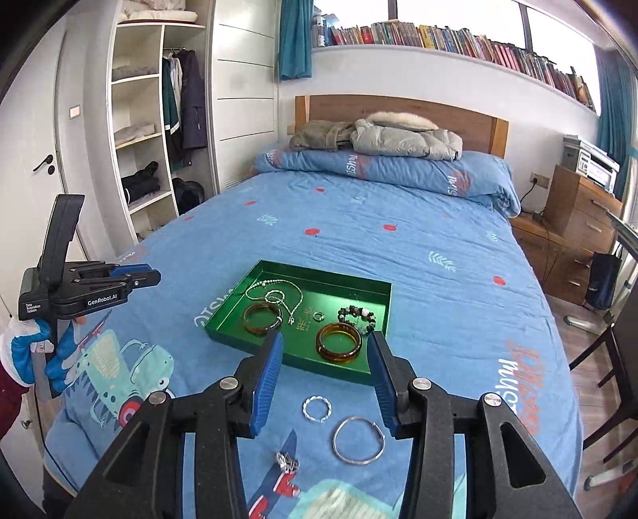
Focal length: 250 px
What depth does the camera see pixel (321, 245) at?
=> 67.8 centimetres
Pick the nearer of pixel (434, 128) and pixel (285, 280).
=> pixel (285, 280)
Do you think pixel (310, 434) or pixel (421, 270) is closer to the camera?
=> pixel (310, 434)
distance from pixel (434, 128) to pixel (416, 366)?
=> 139.4 centimetres
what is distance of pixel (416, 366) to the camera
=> 36.4 centimetres
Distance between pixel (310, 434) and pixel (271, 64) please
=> 228.9 centimetres
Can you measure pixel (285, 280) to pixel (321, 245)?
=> 18.3 centimetres
